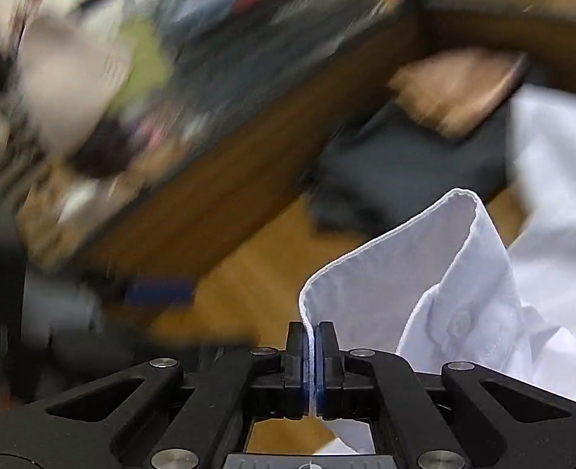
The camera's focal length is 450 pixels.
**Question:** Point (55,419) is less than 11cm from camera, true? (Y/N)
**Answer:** Y

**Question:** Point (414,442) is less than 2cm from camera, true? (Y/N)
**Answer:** N

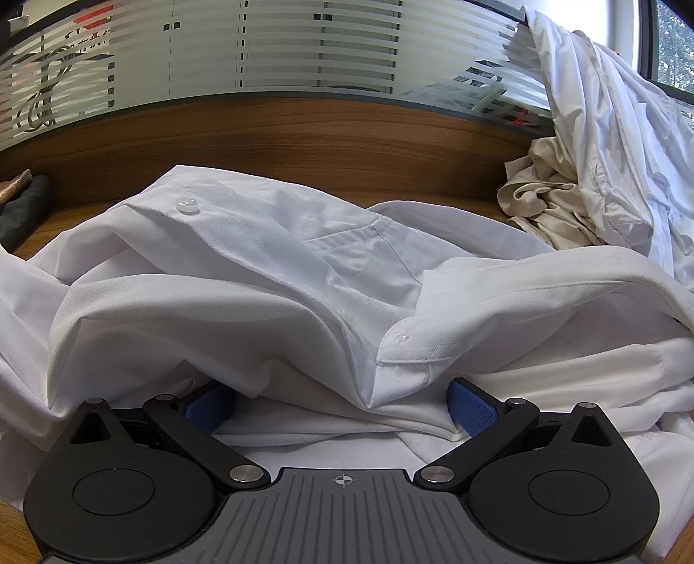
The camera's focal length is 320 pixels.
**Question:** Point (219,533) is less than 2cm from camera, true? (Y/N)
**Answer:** N

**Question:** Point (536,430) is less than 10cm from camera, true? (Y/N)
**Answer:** Y

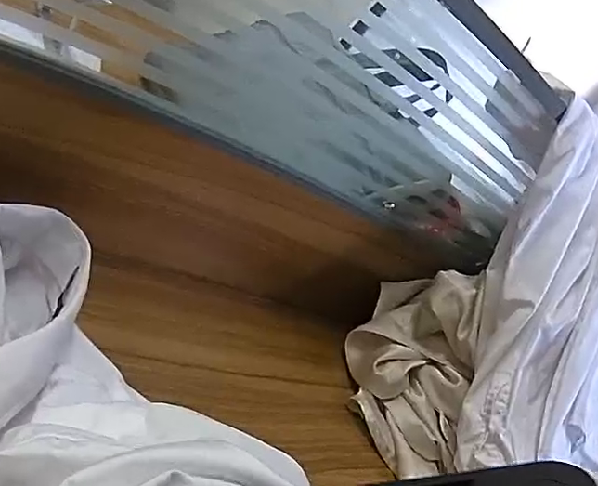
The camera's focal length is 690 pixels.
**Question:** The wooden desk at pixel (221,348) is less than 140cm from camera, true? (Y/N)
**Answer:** Y

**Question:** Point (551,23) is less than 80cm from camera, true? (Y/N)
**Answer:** N

